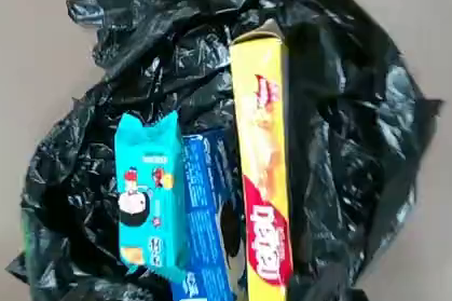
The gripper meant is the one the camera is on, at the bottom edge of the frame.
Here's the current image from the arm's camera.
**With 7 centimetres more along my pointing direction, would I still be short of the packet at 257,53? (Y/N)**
Y

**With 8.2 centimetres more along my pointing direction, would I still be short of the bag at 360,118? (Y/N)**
Y

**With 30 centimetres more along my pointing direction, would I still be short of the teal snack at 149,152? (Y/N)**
N

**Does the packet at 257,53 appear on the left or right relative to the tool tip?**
Hmm, right.

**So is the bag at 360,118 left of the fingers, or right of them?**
Right!

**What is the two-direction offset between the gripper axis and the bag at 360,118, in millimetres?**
The in-plane displacement from the gripper axis to the bag at 360,118 amounts to 88 millimetres right and 61 millimetres up.

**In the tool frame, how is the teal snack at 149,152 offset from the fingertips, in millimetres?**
Go 63 millimetres left, 36 millimetres up and 153 millimetres forward.

